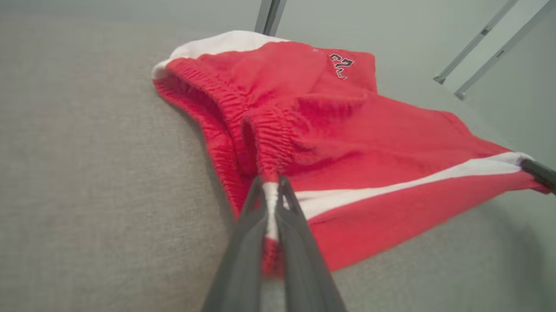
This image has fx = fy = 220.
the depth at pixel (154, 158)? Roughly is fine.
14 centimetres
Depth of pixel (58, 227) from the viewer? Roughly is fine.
10 centimetres
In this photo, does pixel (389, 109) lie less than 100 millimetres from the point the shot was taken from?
no
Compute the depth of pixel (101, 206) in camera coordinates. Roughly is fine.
12 centimetres
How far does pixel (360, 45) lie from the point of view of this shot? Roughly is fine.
80 centimetres
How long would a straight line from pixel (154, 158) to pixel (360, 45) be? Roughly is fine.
86 centimetres
